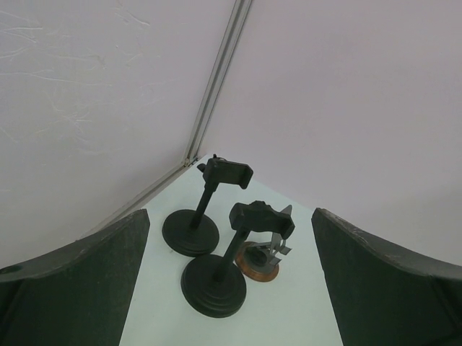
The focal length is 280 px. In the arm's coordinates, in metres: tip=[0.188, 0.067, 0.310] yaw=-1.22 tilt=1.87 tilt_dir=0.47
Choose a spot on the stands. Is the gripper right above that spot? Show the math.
Stands: at (214, 285)
Spot straight below the gripper: below the image
Offset right in the image ≈ 0.076 m
Offset up in the image ≈ 0.179 m
Image right, in the arm's axes = (cos(yaw), sin(yaw)) = (cos(-1.22), sin(-1.22)) = (0.344, -0.939)
Image up, in the arm's axes = (-sin(yaw), cos(yaw)) = (0.939, 0.344)
Move = offset right × image right + offset up × image up = 0.076 × (0.344, -0.939) + 0.179 × (0.939, 0.344) = (0.194, -0.010) m
Target = tip + move = (0.188, 0.067) + (0.194, -0.010) = (0.382, 0.057) m
Distance to move = √(0.194² + (-0.010)²) = 0.194 m
Lined up (within 0.02 m)? 0.194 ≥ 0.02, so no
